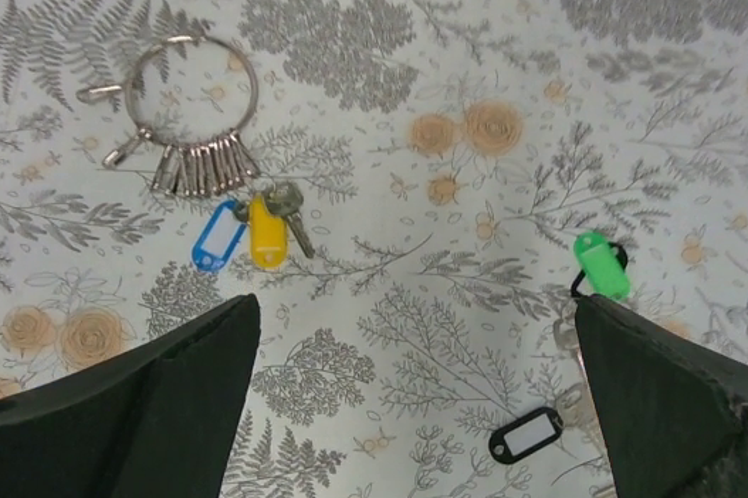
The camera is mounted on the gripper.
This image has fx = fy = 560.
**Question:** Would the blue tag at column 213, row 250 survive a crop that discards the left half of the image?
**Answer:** no

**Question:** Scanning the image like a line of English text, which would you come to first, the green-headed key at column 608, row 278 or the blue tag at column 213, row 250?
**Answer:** the blue tag

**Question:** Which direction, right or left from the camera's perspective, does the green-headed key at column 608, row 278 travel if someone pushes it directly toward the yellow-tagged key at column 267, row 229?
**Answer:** left

